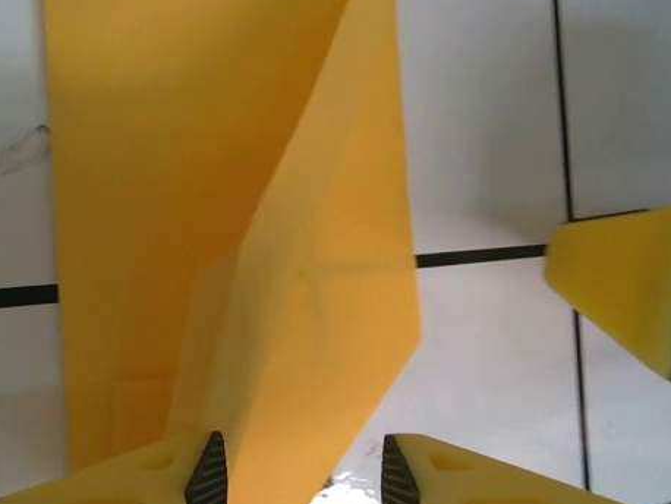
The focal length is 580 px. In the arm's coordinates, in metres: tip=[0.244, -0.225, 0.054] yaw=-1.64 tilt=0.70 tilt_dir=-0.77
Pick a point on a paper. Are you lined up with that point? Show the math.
Paper: at (238, 274)
Going straight down, the gripper lands at: (213, 407)
Offset right in the picture ≈ 0.007 m
Offset up in the picture ≈ 0.031 m
Picture right, in the arm's axes = (cos(yaw), sin(yaw)) = (cos(-1.64), sin(-1.64)) = (-0.069, -0.998)
Picture up, in the arm's axes = (-sin(yaw), cos(yaw)) = (0.998, -0.069)
Move = offset right × picture right + offset up × picture up = 0.007 × (-0.069, -0.998) + 0.031 × (0.998, -0.069) = (0.030, -0.009) m
New position = tip + move = (0.244, -0.225) + (0.030, -0.009) = (0.274, -0.234) m
Length of the move = √(0.030² + (-0.009)²) = 0.031 m
Lined up (within 0.02 m)? 0.031 ≥ 0.02, so no
